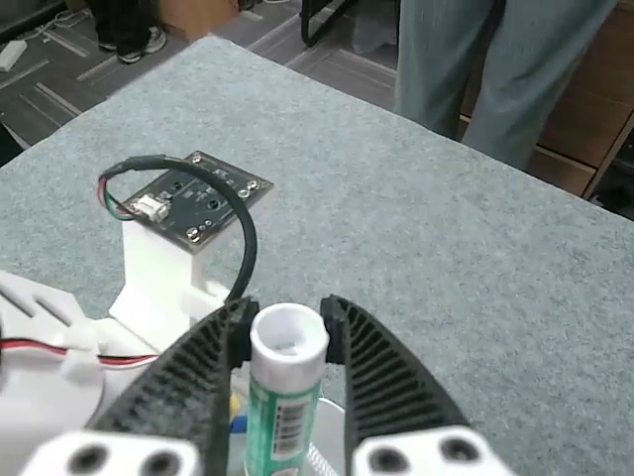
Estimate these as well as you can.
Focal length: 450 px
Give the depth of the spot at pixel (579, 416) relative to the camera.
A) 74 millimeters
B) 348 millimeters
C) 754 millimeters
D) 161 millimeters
B) 348 millimeters
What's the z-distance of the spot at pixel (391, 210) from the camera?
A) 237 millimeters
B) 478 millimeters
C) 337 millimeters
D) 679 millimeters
B) 478 millimeters
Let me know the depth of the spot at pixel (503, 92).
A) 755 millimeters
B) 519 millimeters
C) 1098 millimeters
A) 755 millimeters
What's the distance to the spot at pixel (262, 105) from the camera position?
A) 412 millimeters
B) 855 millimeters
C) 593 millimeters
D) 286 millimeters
C) 593 millimeters
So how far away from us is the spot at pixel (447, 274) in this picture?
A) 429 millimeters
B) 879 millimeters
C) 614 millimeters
A) 429 millimeters
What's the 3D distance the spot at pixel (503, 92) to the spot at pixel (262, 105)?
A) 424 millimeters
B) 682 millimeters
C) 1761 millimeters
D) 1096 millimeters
A) 424 millimeters
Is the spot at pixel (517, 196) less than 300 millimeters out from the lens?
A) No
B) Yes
A) No
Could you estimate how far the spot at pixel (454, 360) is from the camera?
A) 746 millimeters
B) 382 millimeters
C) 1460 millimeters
B) 382 millimeters
